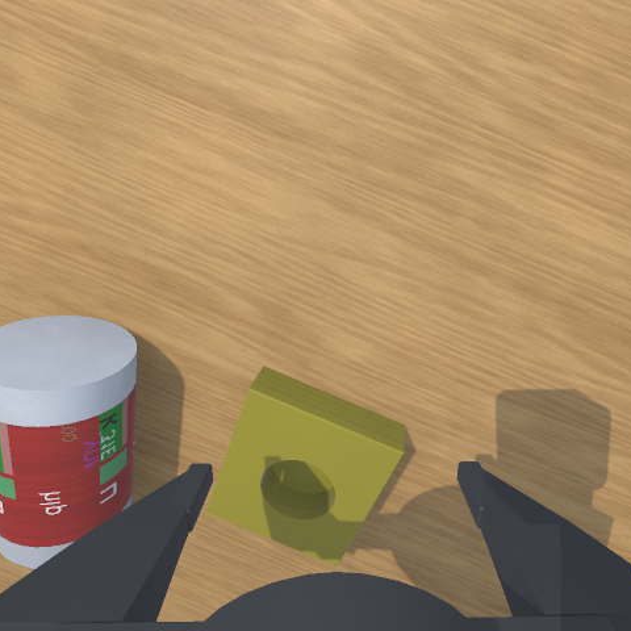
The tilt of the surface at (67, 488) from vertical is 49 deg.
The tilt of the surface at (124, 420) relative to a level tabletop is 88 deg.
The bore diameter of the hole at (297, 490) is 0.03 meters.
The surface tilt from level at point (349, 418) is 90 deg.
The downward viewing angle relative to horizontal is 64 deg.
